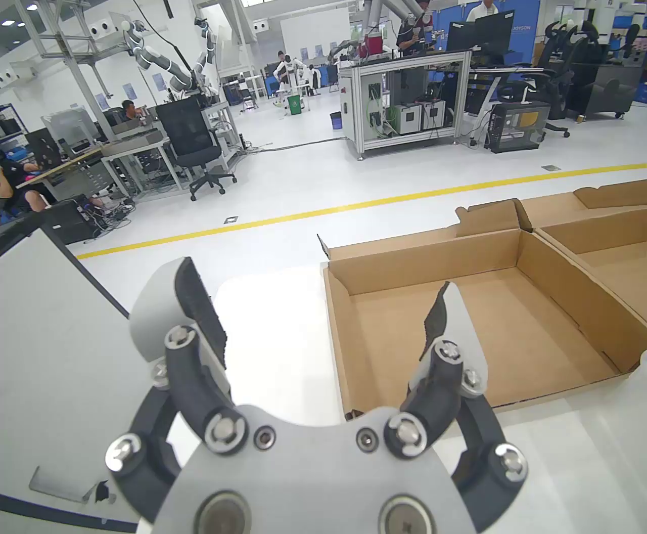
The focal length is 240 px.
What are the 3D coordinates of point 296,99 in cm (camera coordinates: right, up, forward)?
(-40.9, 392.0, 542.5)

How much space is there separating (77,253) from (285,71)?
6100 millimetres

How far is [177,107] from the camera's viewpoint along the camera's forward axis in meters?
2.553

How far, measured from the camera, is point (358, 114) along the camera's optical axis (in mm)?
2598

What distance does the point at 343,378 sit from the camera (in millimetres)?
232

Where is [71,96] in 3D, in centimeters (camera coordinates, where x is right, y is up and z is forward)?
(-370.9, 264.8, 328.7)

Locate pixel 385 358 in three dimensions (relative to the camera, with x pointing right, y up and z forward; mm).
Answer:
(92, -113, 309)

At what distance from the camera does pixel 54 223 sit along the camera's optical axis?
248.7cm

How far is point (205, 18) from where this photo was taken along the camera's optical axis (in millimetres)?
2987

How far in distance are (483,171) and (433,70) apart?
160.2 centimetres

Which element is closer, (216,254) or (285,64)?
(216,254)

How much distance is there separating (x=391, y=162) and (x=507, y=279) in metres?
2.630

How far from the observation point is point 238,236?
2046 millimetres

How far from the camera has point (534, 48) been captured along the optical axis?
3.909m

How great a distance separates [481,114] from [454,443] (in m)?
3.435

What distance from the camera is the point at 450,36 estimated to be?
2.531 meters

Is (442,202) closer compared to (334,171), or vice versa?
(442,202)

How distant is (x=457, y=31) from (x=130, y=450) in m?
3.928

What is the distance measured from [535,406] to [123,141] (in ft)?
13.522

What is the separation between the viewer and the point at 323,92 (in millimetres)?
6004

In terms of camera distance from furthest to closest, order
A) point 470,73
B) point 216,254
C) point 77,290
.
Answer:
point 470,73, point 216,254, point 77,290

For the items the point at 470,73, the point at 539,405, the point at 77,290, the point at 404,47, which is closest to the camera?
the point at 539,405

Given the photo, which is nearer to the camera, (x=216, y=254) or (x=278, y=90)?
(x=216, y=254)
